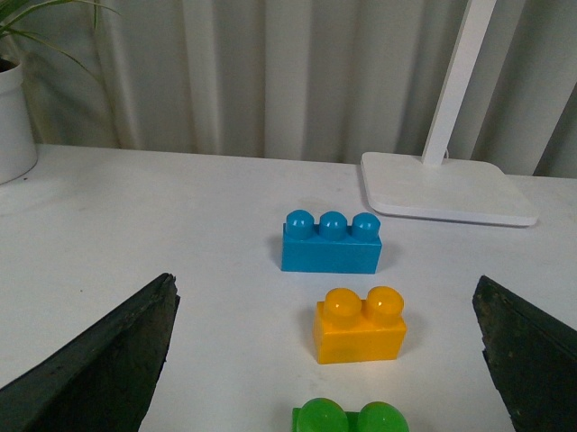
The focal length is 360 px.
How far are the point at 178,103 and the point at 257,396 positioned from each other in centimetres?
54.1

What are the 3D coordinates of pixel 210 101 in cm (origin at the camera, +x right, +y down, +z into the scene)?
(-13.0, -20.1, 60.0)

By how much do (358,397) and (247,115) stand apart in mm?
520

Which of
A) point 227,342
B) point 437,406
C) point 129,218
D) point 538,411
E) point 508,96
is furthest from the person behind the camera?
point 508,96

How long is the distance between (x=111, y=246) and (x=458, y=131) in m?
0.564

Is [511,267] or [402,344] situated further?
[511,267]

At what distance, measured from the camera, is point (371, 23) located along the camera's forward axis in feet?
1.806

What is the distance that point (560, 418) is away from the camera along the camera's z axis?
0.238ft

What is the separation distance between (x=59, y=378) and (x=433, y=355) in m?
0.295

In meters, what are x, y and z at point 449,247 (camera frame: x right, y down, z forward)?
(0.191, 0.031, 0.424)

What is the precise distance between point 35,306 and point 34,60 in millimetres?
476

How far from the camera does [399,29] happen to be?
1.778 feet

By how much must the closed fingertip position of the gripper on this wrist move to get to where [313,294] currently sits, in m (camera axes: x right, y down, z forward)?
(0.014, 0.053, 0.247)

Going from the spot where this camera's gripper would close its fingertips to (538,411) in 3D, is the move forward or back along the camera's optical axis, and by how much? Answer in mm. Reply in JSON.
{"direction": "back", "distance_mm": 24}

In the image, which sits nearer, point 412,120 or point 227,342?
point 227,342

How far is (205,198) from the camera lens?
1.605 ft

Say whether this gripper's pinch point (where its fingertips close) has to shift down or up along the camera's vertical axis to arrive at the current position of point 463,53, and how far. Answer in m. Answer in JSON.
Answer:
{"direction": "up", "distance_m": 0.242}

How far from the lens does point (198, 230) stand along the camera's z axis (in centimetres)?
42.7

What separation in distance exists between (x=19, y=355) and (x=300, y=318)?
227 mm

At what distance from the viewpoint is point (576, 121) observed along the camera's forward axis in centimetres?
62.1

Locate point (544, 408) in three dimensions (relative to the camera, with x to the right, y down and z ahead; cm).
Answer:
(5.5, 4.0, 7.6)

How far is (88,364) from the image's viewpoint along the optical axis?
0.213 ft

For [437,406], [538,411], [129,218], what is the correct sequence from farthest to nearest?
[129,218]
[437,406]
[538,411]

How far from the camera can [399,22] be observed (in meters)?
0.537

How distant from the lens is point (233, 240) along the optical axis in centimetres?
41.5

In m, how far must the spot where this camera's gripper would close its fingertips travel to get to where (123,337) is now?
0.053

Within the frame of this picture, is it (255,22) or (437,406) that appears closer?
(437,406)
